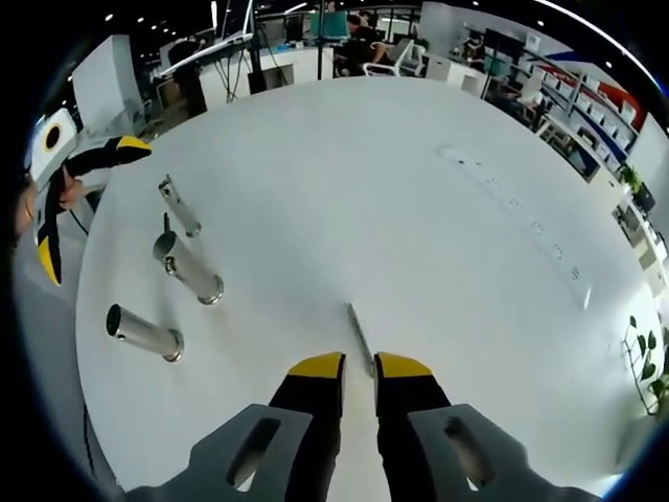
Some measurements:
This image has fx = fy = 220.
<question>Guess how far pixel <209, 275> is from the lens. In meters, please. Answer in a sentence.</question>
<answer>The camera is separated from pixel <209, 275> by 0.138m.</answer>
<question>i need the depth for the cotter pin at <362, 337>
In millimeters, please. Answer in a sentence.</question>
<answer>The camera sees the cotter pin at <362, 337> at a depth of 137mm.</answer>
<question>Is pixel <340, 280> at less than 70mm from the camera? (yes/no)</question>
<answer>no</answer>
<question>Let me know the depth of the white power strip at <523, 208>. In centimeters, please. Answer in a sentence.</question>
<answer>The distance from the camera to the white power strip at <523, 208> is 22.6cm.</answer>
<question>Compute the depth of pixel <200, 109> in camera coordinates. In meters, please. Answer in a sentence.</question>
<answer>Along the camera's viewing axis, pixel <200, 109> is 2.145m out.</answer>
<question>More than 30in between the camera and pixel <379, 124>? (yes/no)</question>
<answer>no</answer>
